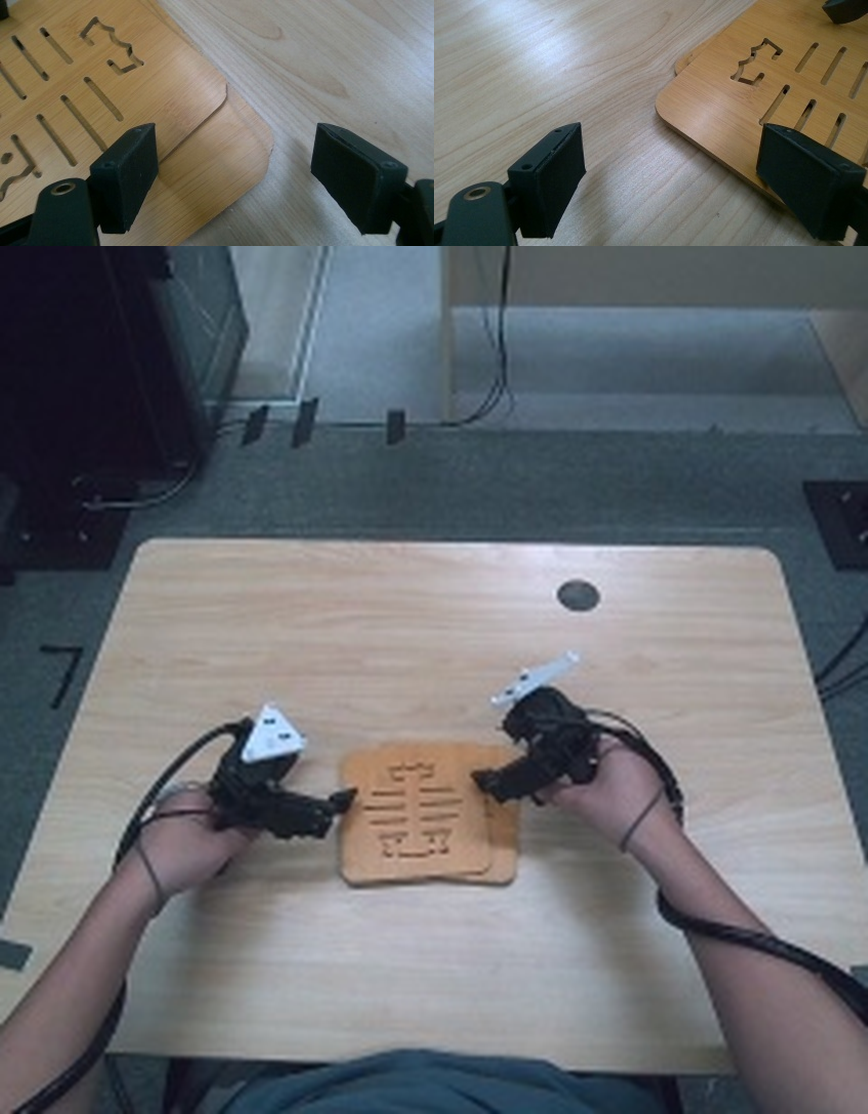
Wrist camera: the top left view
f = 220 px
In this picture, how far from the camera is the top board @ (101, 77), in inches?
4.1 in

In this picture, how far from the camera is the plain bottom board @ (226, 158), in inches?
4.2 in

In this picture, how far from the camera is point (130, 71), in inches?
4.1 in

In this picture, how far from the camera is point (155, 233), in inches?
3.9 in

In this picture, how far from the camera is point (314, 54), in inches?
5.1 in

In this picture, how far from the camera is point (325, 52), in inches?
5.1 in

